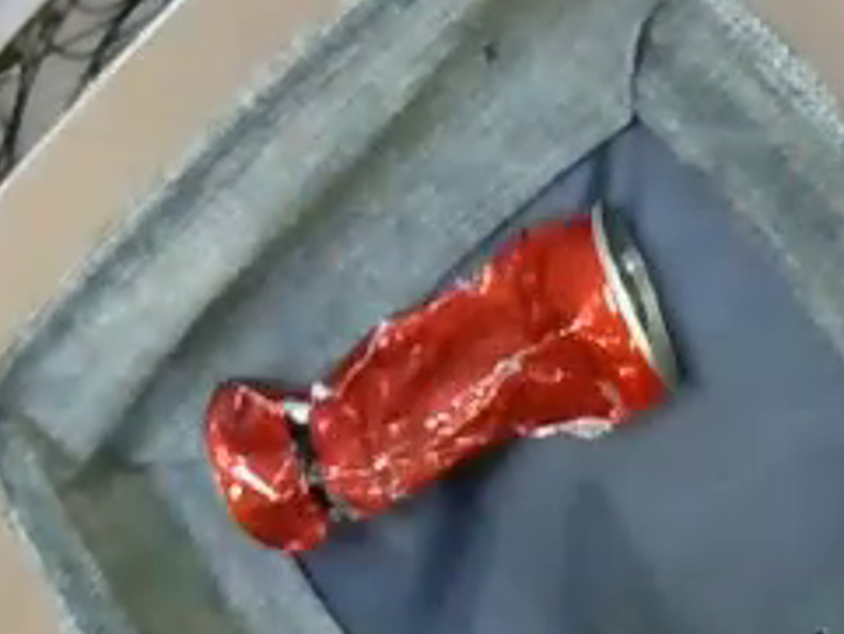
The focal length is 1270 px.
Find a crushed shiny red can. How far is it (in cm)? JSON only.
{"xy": [548, 345], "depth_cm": 30.6}
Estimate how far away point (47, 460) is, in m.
0.342
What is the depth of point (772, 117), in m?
0.314
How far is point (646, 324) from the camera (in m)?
0.308
